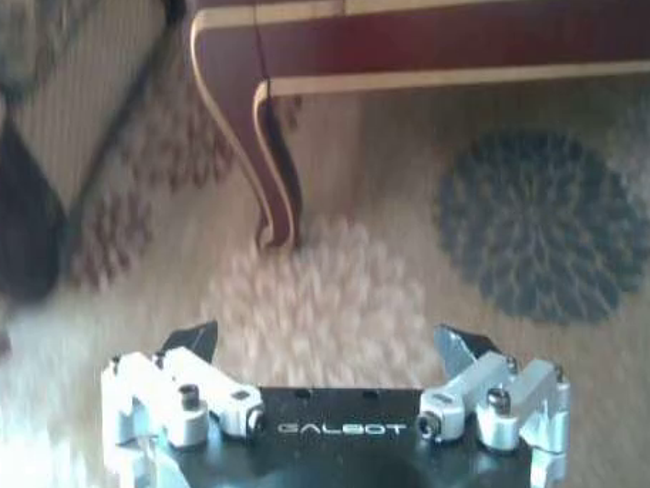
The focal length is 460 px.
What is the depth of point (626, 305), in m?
0.741
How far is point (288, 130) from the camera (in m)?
1.107
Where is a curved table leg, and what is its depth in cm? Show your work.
Position in the image: (229, 74)
Edges: (217, 29), (281, 246)
Size in pixels = √((281 - 217)² + (246 - 29)²) = 226 px
True size ≈ 35.7 cm
Distance = focal length · true size / size in pixels = 460 · 35.7 / 226 = 72.7 cm
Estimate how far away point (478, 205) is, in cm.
89.8
